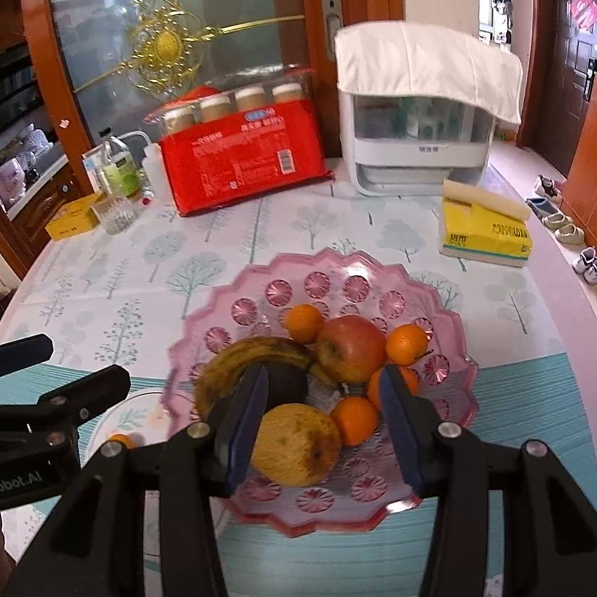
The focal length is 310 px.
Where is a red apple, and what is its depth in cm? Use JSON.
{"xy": [350, 348], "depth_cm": 26.7}
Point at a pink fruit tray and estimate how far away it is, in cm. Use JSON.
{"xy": [364, 487], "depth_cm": 20.1}
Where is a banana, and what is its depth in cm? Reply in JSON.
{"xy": [222, 372], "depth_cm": 25.7}
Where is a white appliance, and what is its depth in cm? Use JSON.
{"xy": [422, 93], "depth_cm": 33.5}
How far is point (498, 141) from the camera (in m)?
2.423
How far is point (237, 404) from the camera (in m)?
0.091
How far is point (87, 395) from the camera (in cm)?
9.7
